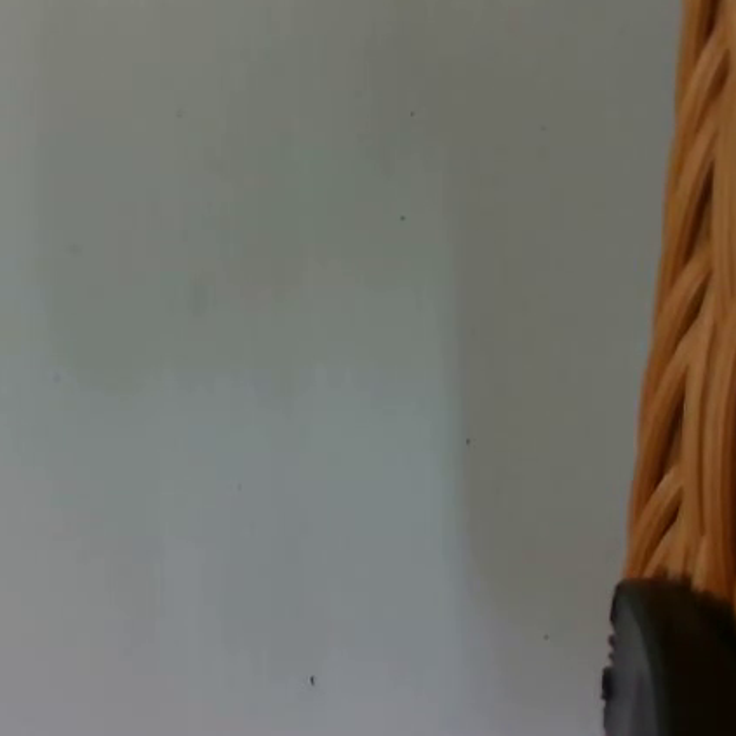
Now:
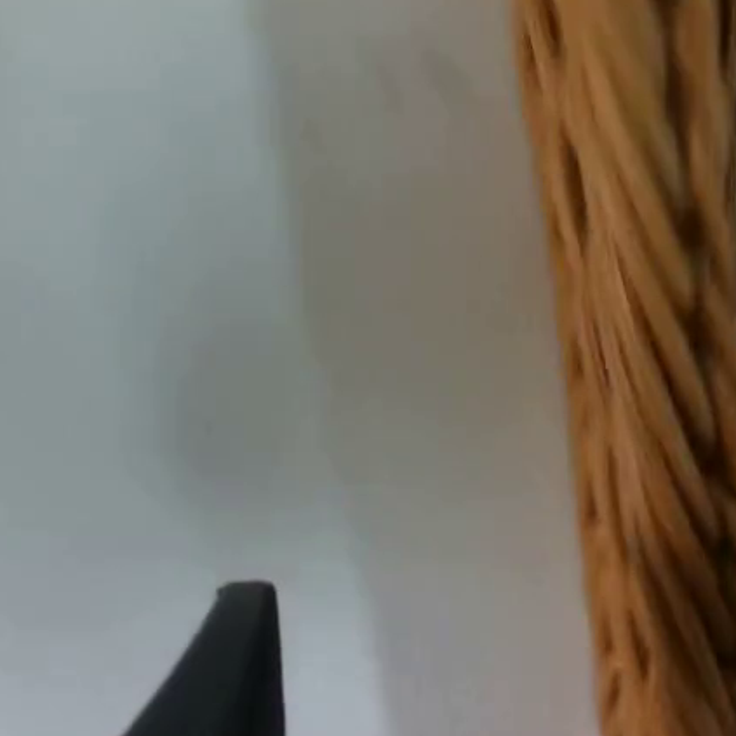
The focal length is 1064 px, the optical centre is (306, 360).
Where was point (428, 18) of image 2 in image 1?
out of view
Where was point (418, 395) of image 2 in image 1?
[557, 143]
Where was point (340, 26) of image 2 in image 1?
out of view
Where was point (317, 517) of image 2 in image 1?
[478, 225]
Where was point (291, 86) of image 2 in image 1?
out of view
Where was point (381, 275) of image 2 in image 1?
[547, 44]
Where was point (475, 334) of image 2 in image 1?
[600, 104]
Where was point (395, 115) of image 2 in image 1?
out of view
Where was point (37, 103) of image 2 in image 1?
out of view
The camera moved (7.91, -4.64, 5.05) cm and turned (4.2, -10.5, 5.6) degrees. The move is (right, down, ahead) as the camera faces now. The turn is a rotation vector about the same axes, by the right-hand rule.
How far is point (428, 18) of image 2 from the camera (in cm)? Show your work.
In image 1: out of view, so can't triangulate
Depth by eye ≈ 18.2 cm
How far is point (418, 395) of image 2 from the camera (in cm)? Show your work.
In image 1: (557, 143)
Lens distortion: small
Corrected for the turn = (557, 143) rotated by (-4.2, 10.5, -5.6) degrees = (749, 178)
Parallax in x = 749 − 418 = 331 px
Pixels from centre = 749 − 306 = 443 px
Depth = (focal length × move right − pixels from centre × move ahead) ÷ parallax = (1064 × 7.91 − 443 × 5.05) ÷ 331 = (8416.24 − 2237.15) ÷ 331 = 6179.09 ÷ 331 = 18.7 cm
